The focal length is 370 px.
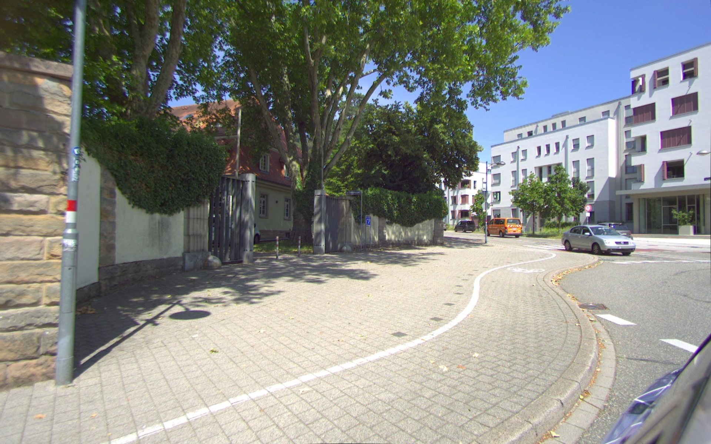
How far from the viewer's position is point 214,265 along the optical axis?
10.5 m

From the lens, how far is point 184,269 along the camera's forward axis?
32.2 feet

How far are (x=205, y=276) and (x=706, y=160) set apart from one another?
4221cm

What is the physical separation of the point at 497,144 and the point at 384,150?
39.4 meters

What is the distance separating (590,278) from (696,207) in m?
41.9

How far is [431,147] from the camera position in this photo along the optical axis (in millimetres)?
27919

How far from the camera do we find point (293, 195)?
21535 millimetres

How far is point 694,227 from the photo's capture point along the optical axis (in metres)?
31.8

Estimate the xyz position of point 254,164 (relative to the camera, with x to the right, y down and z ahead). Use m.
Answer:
(-7.83, -4.13, 29.84)

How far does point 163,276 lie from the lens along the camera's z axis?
8.97 metres

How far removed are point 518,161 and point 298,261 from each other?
52263 mm

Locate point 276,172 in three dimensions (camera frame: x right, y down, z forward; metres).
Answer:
(-6.64, -3.93, 33.04)

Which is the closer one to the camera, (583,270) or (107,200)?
(107,200)

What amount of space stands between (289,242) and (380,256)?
6.96 metres

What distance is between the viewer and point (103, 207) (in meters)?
6.91

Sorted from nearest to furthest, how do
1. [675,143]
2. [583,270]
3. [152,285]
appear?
[152,285] → [583,270] → [675,143]

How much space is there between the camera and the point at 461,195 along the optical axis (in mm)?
71708

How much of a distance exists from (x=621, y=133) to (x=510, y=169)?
49.7ft

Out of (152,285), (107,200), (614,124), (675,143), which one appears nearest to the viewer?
(107,200)

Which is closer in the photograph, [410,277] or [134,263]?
[134,263]

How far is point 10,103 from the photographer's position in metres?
3.27

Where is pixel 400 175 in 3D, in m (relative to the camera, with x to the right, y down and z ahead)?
(3.63, -3.02, 27.07)

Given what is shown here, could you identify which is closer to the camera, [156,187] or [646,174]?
[156,187]
